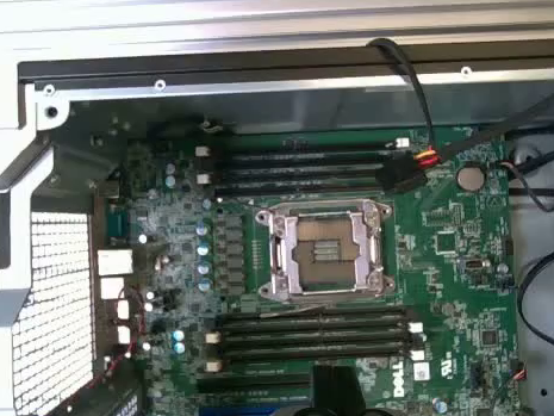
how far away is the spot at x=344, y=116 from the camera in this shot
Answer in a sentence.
From the lens, the spot at x=344, y=116 is about 31.6 cm away.
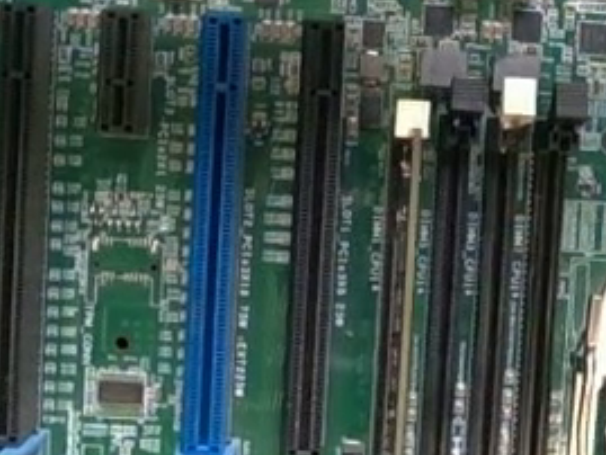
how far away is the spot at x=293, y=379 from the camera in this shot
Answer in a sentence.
From the lens, the spot at x=293, y=379 is about 19.0 cm away.
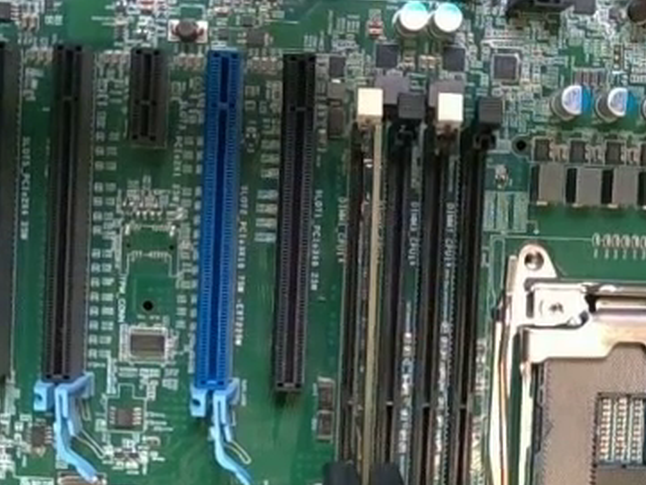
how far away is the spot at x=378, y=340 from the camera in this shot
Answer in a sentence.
From the lens, the spot at x=378, y=340 is about 19.9 cm away.
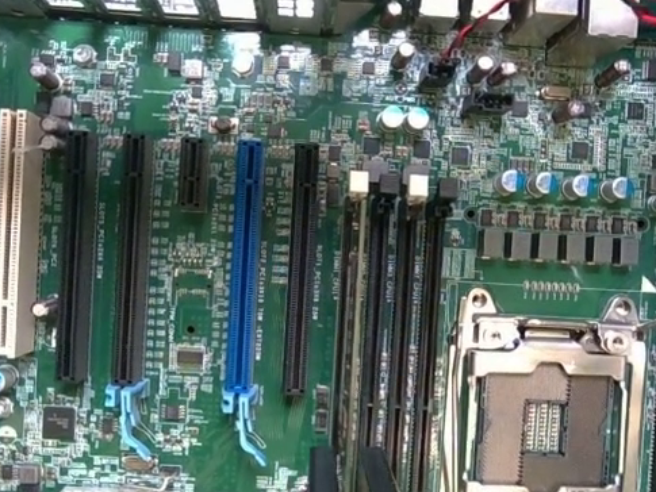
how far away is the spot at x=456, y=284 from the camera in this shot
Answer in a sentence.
From the lens, the spot at x=456, y=284 is about 20.4 cm away.
